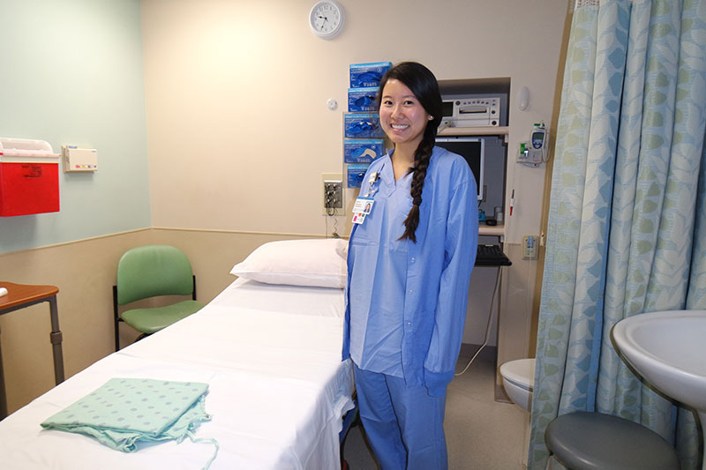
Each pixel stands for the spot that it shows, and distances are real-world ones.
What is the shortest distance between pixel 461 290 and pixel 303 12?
239cm

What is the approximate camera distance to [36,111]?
2.52 metres

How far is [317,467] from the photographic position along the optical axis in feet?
4.64

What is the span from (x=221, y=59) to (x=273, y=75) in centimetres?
42

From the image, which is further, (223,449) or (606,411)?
(606,411)

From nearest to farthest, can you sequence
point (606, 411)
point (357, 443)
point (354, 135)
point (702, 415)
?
point (702, 415), point (606, 411), point (357, 443), point (354, 135)

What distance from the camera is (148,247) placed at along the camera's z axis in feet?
10.5

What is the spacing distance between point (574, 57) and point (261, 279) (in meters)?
1.95

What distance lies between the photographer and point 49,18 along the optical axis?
2.57 meters

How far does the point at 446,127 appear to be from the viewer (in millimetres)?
2865

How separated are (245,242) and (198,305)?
553mm

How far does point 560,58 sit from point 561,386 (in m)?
1.93

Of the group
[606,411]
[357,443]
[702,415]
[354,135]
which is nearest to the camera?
[702,415]

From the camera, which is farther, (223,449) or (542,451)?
(542,451)

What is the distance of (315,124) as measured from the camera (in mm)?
3078

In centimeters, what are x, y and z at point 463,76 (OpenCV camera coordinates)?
(69, -100, 280)

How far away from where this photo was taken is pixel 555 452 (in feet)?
4.59

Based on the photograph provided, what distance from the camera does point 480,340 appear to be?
3.31 meters

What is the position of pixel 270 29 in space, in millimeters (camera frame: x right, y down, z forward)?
(-566, -1411, 3068)

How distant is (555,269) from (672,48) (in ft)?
2.60

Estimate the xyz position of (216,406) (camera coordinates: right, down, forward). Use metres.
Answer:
(-0.43, 0.55, 1.42)

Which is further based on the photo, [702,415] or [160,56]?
[160,56]

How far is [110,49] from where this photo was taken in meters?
3.02
